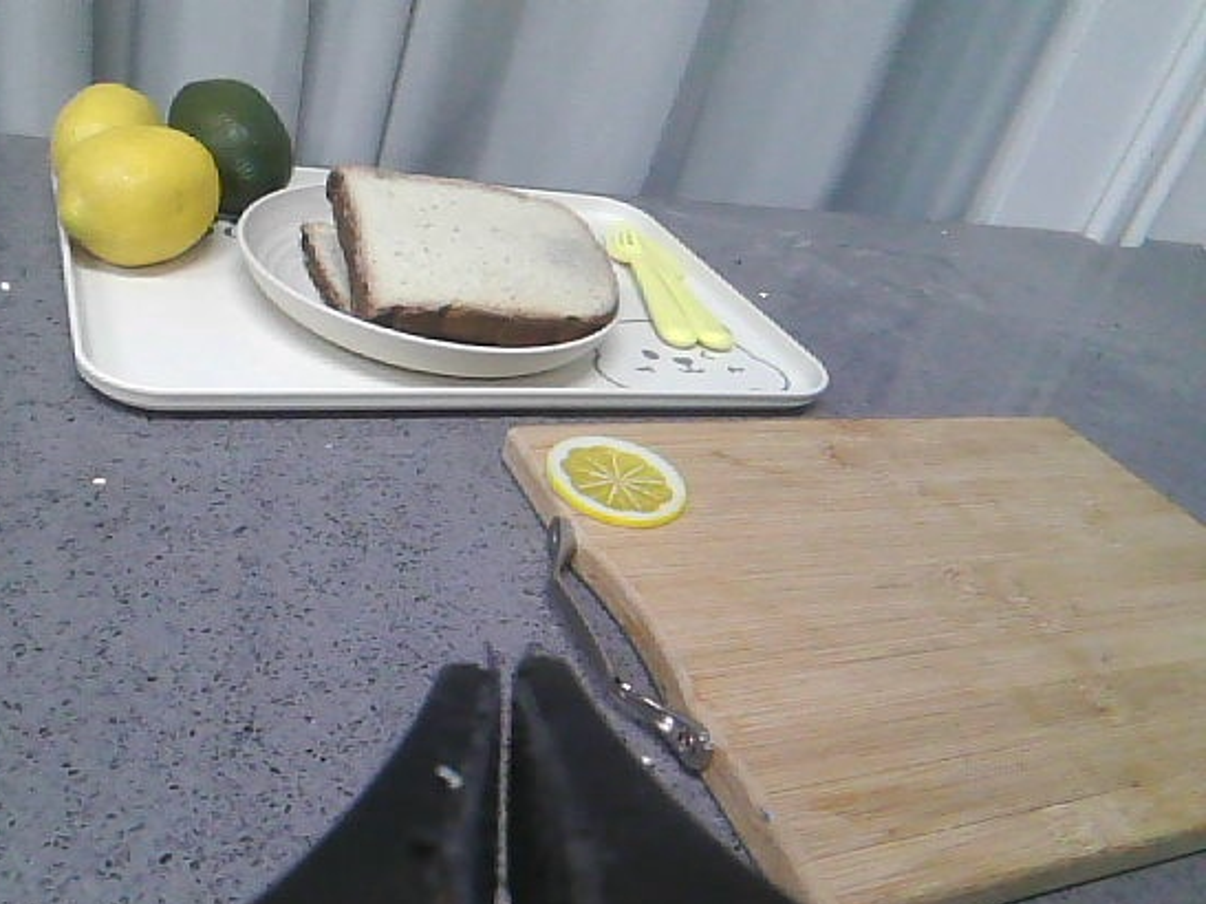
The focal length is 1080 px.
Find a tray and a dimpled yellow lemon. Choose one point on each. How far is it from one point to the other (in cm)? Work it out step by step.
Tray: pixel (179, 336), depth: about 48.5 cm
Dimpled yellow lemon: pixel (140, 188), depth: about 49.8 cm
Gap across the image: about 7.2 cm
Depth gap = 49.8 - 48.5 = 1.3 cm
Distance = sqrt(gap across the image^2 + depth gap^2) = sqrt(7.2^2 + 1.3^2) = 7.3 cm
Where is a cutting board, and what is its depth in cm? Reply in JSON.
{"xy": [929, 627], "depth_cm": 39.9}
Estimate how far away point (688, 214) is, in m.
0.802
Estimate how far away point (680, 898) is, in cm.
7.6
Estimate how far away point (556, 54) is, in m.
0.784
